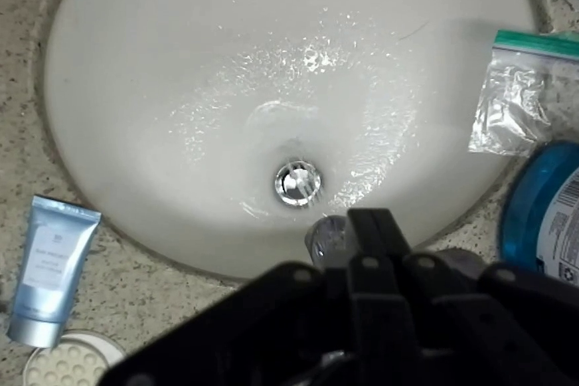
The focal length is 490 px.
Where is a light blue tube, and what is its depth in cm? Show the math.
Position in the image: (64, 223)
Edge pixels: (31, 344), (68, 203)
Size in pixels = sqrt((68 - 31)**2 + (344 - 203)**2) = 146 px
Real size ~ 11.8 cm
Distance from the camera = focal length * real size / size in pixels = 490 * 11.8 / 146 = 39.6 cm
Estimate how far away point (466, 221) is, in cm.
43.5
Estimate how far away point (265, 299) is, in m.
0.110
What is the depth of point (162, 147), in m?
0.405
